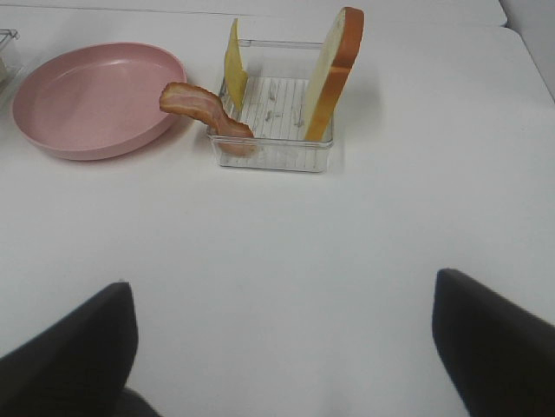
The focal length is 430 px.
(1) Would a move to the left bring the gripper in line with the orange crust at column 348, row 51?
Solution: No
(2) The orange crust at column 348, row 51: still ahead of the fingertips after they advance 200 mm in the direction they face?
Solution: Yes
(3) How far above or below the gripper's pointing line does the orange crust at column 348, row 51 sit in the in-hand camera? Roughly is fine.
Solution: 50 mm up
